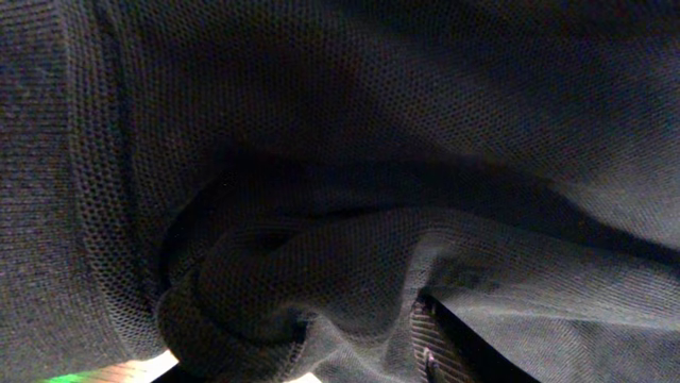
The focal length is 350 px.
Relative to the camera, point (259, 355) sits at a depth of 68 mm.
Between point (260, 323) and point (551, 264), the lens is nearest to point (260, 323).
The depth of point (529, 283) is 90 mm.
